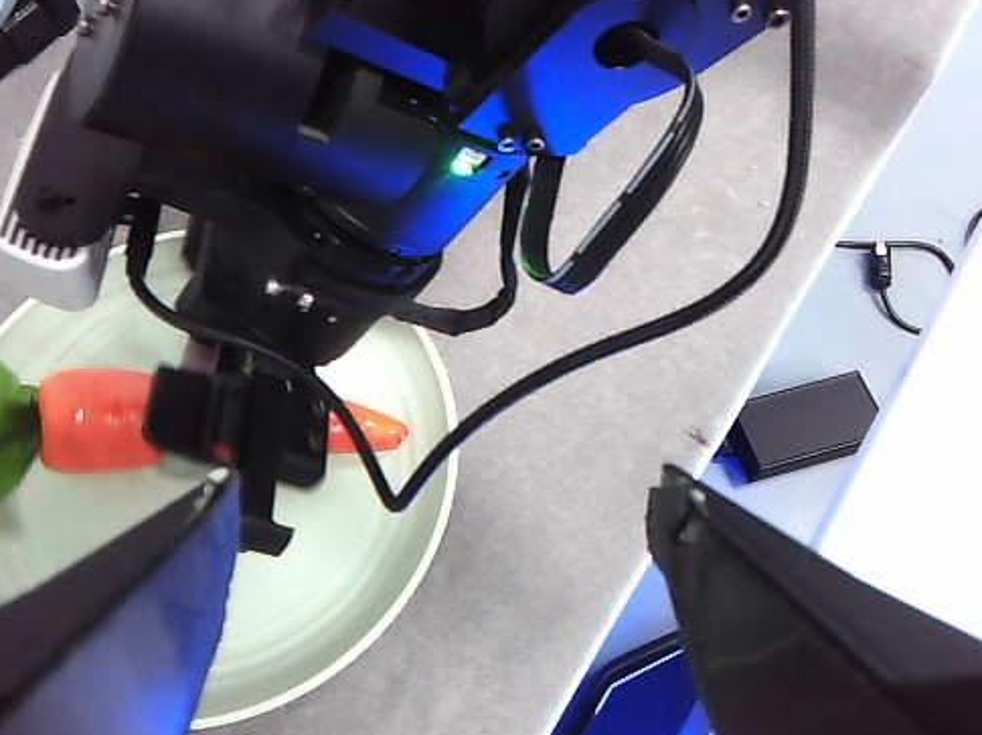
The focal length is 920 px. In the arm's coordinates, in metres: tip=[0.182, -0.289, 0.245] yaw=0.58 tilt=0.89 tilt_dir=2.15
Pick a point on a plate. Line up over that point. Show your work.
Plate: pixel (308, 606)
Spot straight below the gripper: (452, 714)
Error right in the picture ≈ -0.053 m
Error up in the picture ≈ 0.036 m
Picture right, in the arm's axes = (cos(yaw), sin(yaw)) = (cos(0.58), sin(0.58)) = (0.836, 0.548)
Picture up, in the arm's axes = (-sin(yaw), cos(yaw)) = (-0.548, 0.836)
Move = error right × picture right + error up × picture up = -0.053 × (0.836, 0.548) + 0.036 × (-0.548, 0.836) = (-0.064, 0.001) m
Goal = tip + move = (0.182, -0.289) + (-0.064, 0.001) = (0.118, -0.288) m
Length of the move = √((-0.064)² + 0.001²) = 0.064 m
Lined up before moving (within 0.02 m)? 0.064 ≥ 0.02, so no
